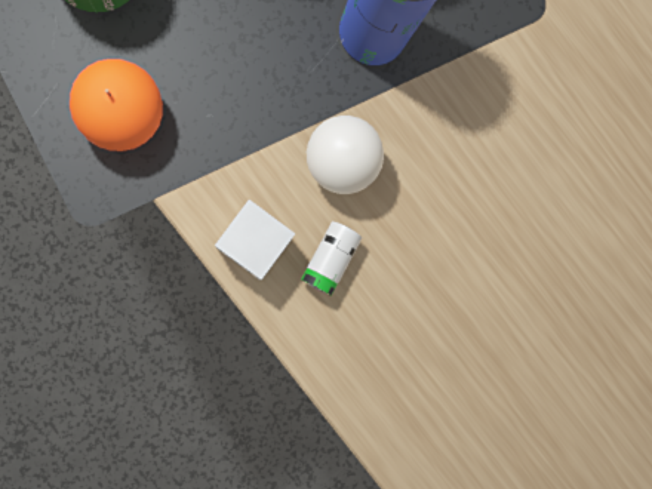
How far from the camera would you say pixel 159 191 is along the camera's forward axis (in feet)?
1.78

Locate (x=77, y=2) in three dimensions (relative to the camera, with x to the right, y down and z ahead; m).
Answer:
(-0.179, -0.174, 0.524)

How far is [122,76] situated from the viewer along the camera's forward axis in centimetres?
48.9

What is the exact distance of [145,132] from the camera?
1.657 feet

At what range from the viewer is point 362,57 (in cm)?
55.0

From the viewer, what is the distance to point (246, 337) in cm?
139.9

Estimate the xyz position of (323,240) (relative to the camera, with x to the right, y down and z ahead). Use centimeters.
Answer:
(-0.2, -0.3, 53.7)

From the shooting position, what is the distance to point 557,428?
56.8 cm

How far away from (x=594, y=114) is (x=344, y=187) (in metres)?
0.22

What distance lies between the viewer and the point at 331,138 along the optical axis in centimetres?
50.7

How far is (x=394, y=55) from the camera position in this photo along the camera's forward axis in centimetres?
55.3

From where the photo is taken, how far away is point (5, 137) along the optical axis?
1.37 meters

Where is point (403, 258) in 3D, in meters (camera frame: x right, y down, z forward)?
(0.061, 0.011, 0.562)
